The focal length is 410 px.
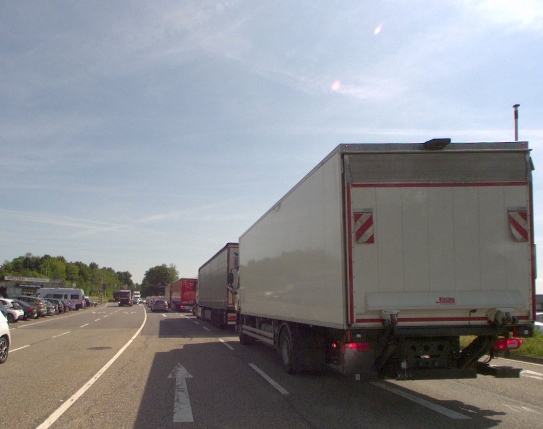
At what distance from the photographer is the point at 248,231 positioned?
12502 mm

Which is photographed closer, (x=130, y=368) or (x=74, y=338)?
(x=130, y=368)

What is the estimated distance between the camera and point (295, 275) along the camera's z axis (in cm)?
790

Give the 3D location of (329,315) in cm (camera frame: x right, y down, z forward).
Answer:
(85, 150, 640)

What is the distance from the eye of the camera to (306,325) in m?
8.48

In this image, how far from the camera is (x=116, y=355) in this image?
33.8 feet

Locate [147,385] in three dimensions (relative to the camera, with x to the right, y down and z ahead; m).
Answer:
(-2.14, 2.95, 6.70)

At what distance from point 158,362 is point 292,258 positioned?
4.14 m

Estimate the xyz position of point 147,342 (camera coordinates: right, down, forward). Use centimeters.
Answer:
(-432, 440, 1370)

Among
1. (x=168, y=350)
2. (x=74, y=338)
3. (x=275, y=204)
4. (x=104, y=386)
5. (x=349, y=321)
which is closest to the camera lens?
(x=349, y=321)

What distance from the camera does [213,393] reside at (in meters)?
6.35

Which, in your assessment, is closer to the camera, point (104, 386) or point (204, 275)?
point (104, 386)

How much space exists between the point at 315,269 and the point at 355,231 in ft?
3.66

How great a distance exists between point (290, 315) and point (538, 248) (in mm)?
3835

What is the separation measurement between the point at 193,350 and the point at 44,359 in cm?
436

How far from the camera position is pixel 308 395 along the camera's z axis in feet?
21.0

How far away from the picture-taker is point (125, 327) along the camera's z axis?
21.0 m

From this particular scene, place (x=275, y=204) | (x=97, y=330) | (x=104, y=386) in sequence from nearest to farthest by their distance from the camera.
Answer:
(x=104, y=386) < (x=275, y=204) < (x=97, y=330)

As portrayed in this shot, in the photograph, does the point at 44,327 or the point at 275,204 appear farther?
the point at 44,327

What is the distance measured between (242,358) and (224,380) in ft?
10.2

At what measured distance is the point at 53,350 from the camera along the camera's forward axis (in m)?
11.1

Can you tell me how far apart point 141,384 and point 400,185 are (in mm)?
5175

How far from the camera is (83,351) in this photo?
10896 millimetres
